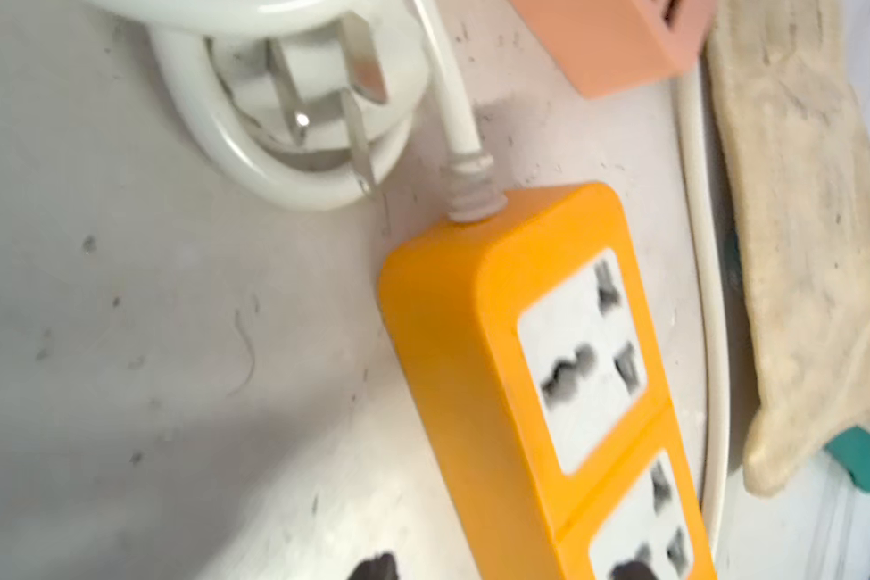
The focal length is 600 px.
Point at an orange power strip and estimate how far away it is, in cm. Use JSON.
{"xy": [459, 330], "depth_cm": 11.1}
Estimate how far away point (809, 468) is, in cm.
29.2
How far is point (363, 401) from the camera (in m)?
0.125
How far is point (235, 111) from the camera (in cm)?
9.8
